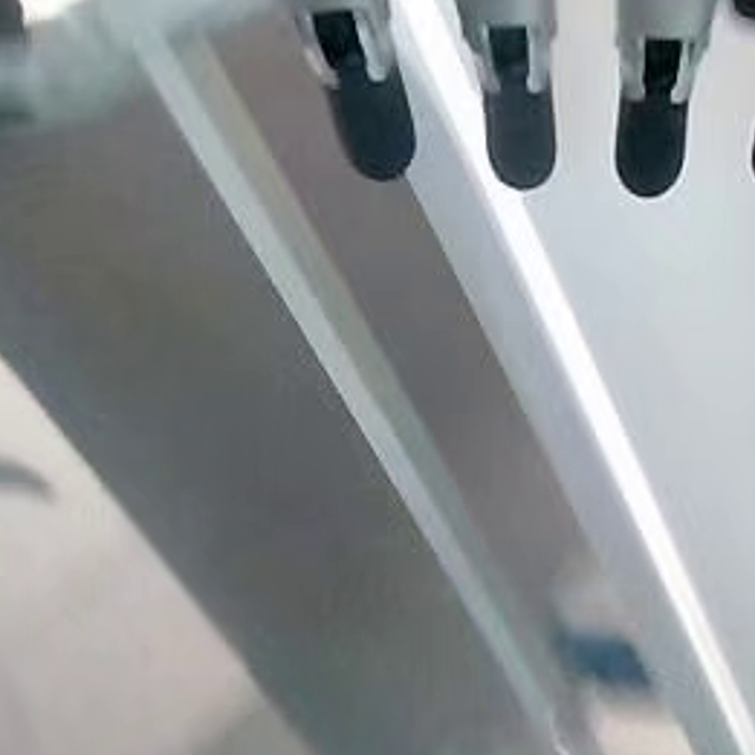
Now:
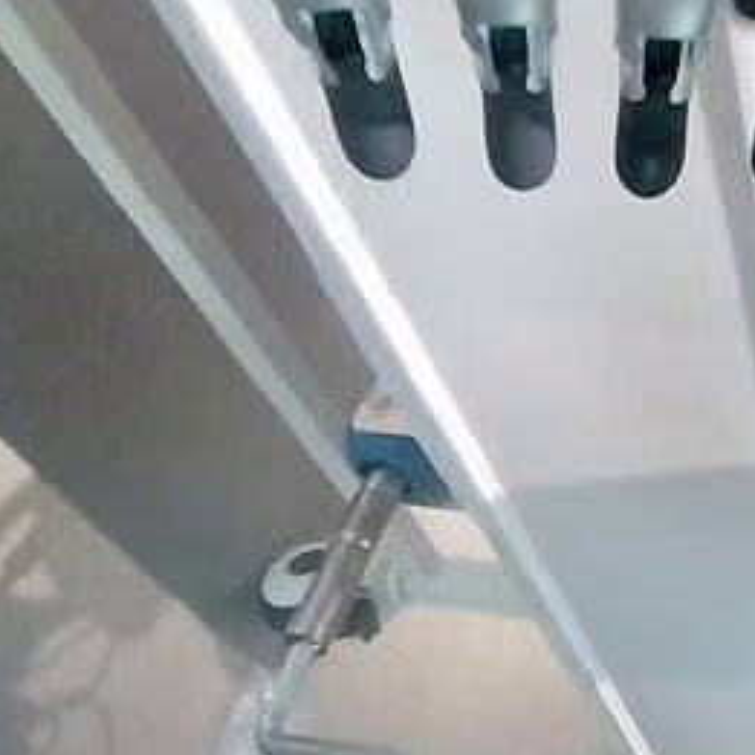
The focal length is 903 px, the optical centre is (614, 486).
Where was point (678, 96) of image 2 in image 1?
on the gripper
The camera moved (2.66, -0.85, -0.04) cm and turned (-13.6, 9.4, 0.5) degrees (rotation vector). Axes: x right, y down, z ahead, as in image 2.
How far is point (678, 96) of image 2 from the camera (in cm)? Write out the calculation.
Same point in image 1: it moves with the camera, so can't triangulate
Depth by eye ≈ 16.1 cm
